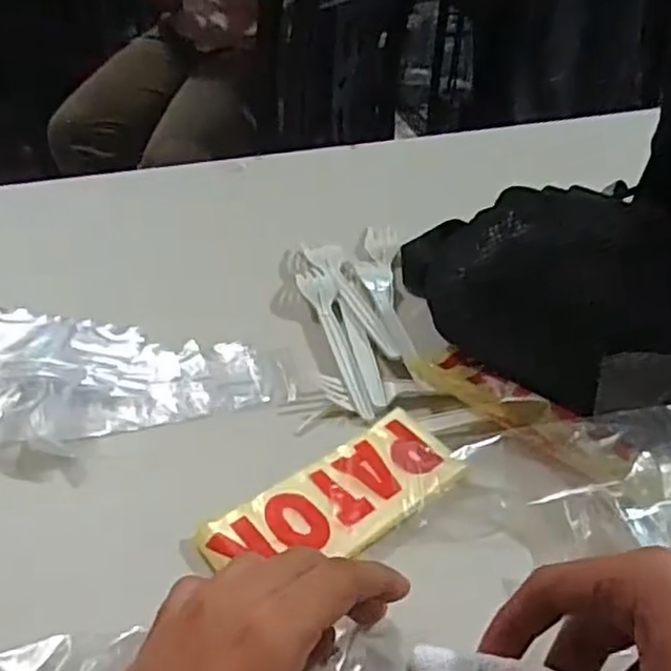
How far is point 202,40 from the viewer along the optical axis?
1239 mm

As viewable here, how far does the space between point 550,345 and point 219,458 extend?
194mm

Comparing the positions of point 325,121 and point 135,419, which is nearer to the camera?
point 135,419

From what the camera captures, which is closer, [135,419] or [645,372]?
[645,372]

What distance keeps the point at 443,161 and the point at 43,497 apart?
0.452 metres

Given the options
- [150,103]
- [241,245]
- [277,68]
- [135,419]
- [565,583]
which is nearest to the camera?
[565,583]

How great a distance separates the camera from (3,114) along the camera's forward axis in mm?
1570

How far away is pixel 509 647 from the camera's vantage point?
0.263 meters

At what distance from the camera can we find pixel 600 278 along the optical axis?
0.405 metres

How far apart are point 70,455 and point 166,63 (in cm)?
107.0

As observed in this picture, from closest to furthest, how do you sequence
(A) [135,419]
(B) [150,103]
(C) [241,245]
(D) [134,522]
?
(D) [134,522], (A) [135,419], (C) [241,245], (B) [150,103]

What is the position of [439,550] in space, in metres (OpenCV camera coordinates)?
(0.049, 0.101, 0.331)

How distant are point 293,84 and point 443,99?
0.338 m

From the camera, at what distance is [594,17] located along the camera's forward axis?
3.793 ft

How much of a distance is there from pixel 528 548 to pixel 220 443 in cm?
16.5

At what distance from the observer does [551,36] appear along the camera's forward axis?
1162 millimetres

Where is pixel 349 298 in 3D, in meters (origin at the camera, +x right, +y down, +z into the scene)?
(0.009, -0.025, 0.469)

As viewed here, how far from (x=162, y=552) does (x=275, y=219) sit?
16.20 inches

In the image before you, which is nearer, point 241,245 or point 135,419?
point 135,419

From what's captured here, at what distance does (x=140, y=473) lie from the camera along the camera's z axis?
0.359 m

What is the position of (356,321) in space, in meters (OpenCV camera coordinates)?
(0.013, -0.009, 0.449)

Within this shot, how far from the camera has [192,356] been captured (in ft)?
1.407

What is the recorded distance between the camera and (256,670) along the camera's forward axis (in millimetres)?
212
